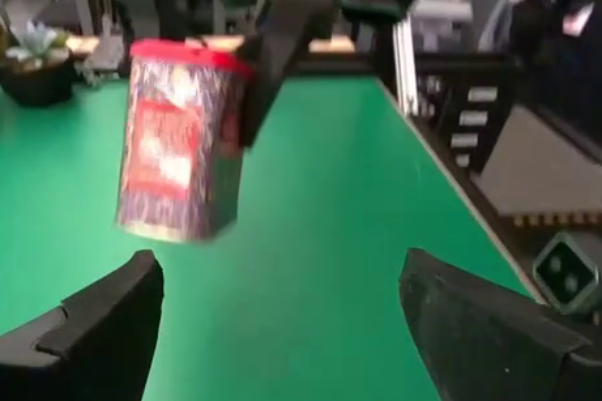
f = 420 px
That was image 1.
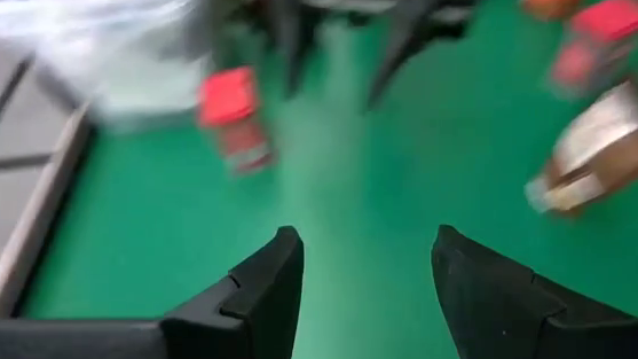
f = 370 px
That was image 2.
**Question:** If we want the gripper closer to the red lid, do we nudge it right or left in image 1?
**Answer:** left

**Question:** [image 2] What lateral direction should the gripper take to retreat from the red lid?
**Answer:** left

